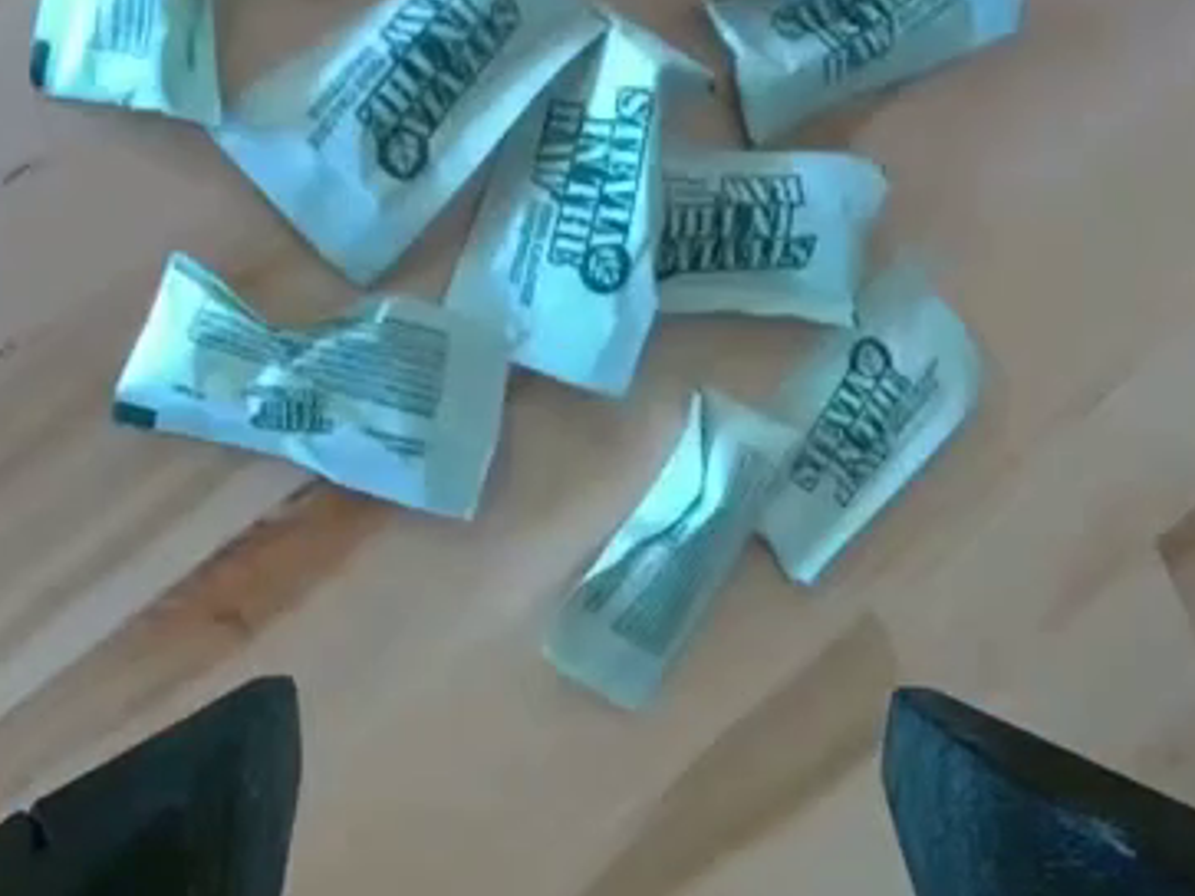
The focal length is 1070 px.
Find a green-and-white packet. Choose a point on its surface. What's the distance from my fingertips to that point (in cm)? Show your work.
Where the fingertips would meet: pixel (610, 742), depth ≈ 11.0 cm
Green-and-white packet: pixel (653, 581), depth ≈ 20.1 cm
Forward = object depth − fingertip depth = 20.1 − 11.0 = 9.1 cm
Right of the fingertips ≈ 1.7 cm
Down from the fingertips ≈ -1.4 cm
Straight-line distance = √(forward² + right² + down²) = √(9.1² + 1.7² + (-1.4)²) = 9.4 cm
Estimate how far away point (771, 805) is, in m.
0.228
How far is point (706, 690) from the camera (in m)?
0.216
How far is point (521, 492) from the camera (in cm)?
19.4
